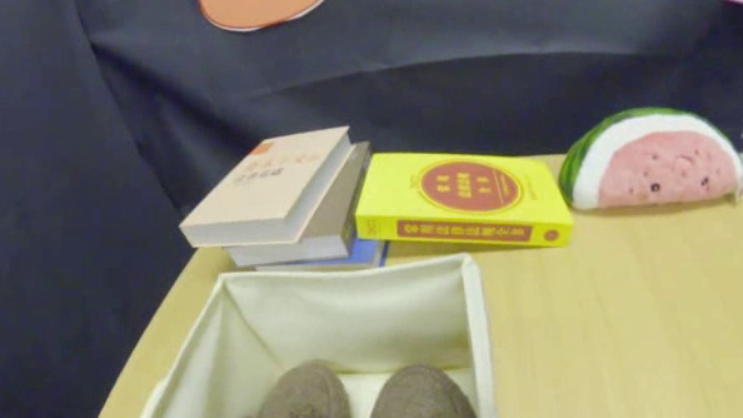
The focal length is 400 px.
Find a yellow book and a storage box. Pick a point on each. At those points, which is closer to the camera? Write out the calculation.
Yellow book: at (434, 197), depth ≈ 49.2 cm
Storage box: at (384, 318), depth ≈ 28.9 cm
Depths: 28.9 < 49.2
Closer to the camera: storage box
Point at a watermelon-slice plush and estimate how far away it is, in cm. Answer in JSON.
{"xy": [651, 159], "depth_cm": 44.6}
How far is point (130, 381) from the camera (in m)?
0.40
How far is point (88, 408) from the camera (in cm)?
65.8
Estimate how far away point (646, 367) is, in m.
0.32
